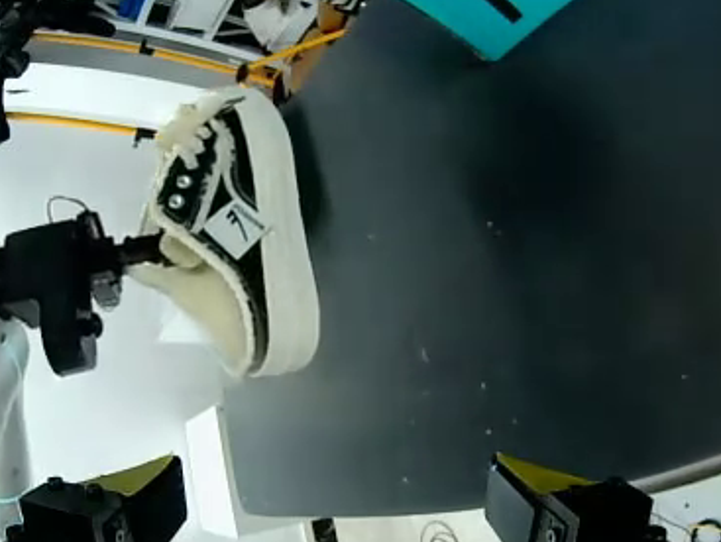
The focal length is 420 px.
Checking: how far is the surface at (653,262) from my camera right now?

About 24.5 cm.

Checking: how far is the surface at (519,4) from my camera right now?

About 30.4 cm.

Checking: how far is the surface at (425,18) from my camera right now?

About 45.8 cm.

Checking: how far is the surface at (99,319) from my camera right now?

About 27.1 cm.

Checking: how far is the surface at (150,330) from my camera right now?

About 161.2 cm.

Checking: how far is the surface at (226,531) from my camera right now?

About 113.7 cm.

